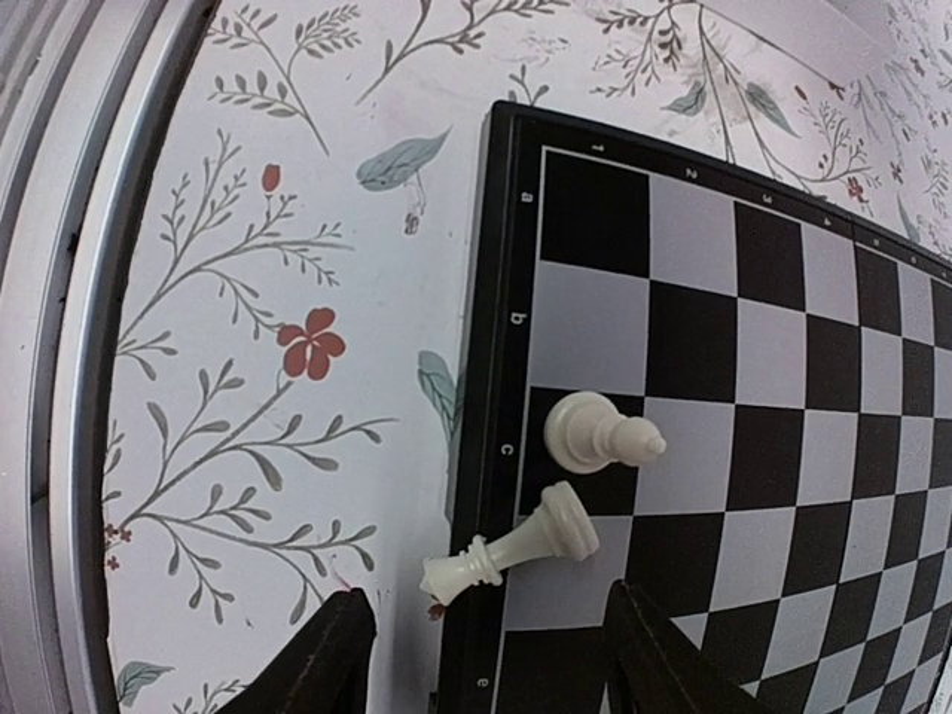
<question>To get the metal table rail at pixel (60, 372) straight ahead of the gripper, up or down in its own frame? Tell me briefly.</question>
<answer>It's up in the gripper's frame.</answer>
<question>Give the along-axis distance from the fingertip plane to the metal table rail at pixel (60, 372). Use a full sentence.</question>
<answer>The metal table rail at pixel (60, 372) lies ahead of the gripper tips, along the gripper axis, by 0.037 m.</answer>
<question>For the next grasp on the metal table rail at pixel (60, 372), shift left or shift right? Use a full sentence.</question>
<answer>Relative to my fingers, the metal table rail at pixel (60, 372) is on my left.</answer>
